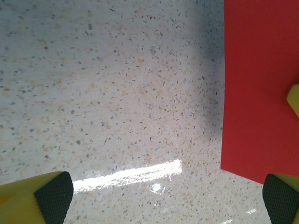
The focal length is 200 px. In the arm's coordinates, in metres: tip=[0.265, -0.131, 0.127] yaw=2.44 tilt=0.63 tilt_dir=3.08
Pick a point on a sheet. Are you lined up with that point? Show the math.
Sheet: at (272, 78)
Where the gripper would land if lowered straight down: (106, 132)
Error right in the picture ≈ 0.119 m
Error up in the picture ≈ 0.051 m
Picture right, in the arm's axes = (cos(yaw), sin(yaw)) = (cos(2.44), sin(2.44)) = (-0.764, 0.645)
Picture up, in the arm's axes = (-sin(yaw), cos(yaw)) = (-0.645, -0.764)
Move = error right · picture right + error up · picture up = 0.119 · (-0.764, 0.645) + 0.051 · (-0.645, -0.764) = (-0.124, 0.038) m
New position = tip + move = (0.265, -0.131) + (-0.124, 0.038) = (0.141, -0.093) m
Distance to move = √((-0.124)² + 0.038²) = 0.130 m
Lined up (within 0.02 m)? 0.130 ≥ 0.02, so no
